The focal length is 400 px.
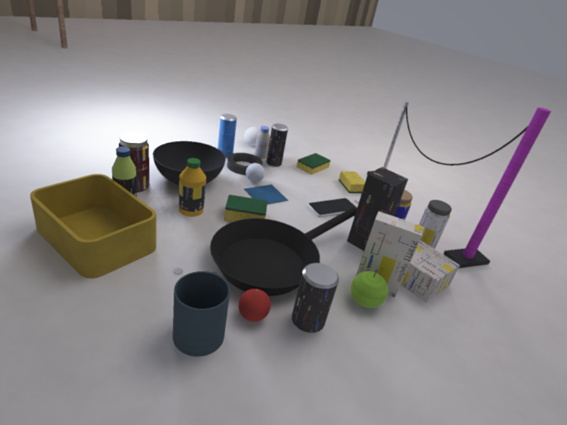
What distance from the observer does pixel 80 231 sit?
88.5 cm

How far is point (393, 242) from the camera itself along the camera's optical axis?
81.7 cm

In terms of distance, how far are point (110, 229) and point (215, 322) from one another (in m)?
0.41

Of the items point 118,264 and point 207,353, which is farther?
point 118,264

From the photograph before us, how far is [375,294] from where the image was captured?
795 mm

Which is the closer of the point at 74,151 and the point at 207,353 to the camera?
the point at 207,353

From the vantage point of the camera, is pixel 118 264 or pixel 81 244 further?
pixel 118 264

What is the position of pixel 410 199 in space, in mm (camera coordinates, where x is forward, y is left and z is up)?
(1046, -330, 34)

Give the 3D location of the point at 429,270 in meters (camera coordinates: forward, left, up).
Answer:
(0.874, -0.319, -0.126)

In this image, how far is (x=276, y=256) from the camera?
0.93 meters

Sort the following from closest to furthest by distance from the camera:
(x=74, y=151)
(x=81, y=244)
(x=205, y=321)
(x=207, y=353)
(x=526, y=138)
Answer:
(x=205, y=321)
(x=207, y=353)
(x=81, y=244)
(x=526, y=138)
(x=74, y=151)

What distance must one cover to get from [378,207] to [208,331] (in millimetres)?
494

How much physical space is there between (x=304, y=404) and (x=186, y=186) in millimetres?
560

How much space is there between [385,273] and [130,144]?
0.67 m

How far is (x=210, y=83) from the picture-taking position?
1983mm

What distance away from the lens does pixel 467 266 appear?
1016mm

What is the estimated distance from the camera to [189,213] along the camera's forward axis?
1.00 m

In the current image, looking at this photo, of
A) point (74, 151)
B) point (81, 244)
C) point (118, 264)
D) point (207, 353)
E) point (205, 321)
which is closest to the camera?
point (205, 321)

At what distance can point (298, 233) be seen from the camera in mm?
953

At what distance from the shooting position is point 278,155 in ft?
4.25

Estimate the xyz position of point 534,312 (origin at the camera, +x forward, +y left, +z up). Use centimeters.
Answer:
(91.3, -57.0, -22.8)

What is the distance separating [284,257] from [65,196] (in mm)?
509

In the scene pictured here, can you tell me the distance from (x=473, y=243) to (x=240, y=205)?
23.31 inches
